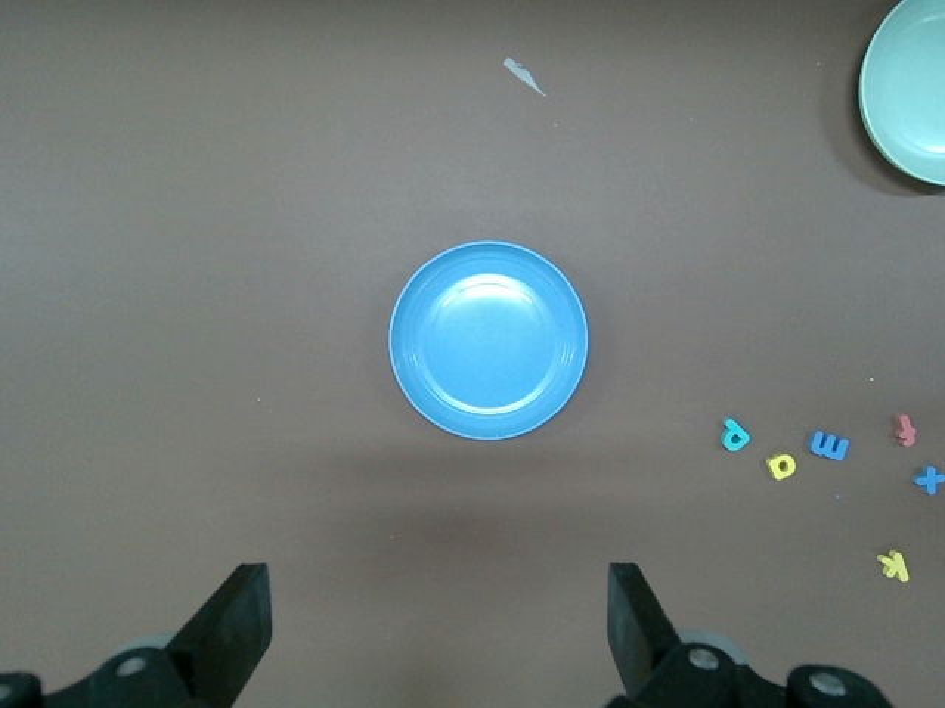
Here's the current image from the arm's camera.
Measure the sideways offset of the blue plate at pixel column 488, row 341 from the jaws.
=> Right by 2 cm
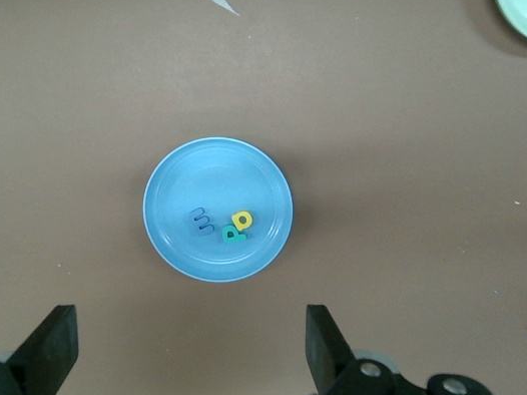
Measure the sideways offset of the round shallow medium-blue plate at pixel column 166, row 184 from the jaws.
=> Left by 6 cm
